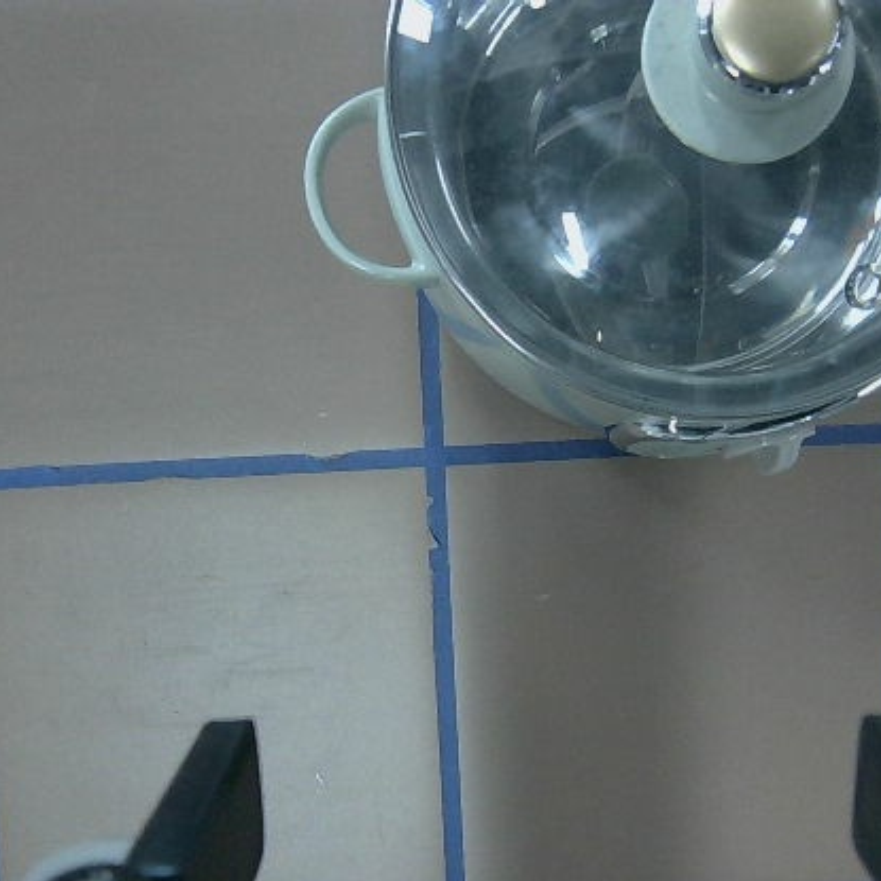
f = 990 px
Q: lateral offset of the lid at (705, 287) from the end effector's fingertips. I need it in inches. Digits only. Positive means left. -3.1
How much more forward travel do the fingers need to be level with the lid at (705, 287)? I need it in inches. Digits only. 11.6
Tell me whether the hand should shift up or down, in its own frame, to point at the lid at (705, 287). up
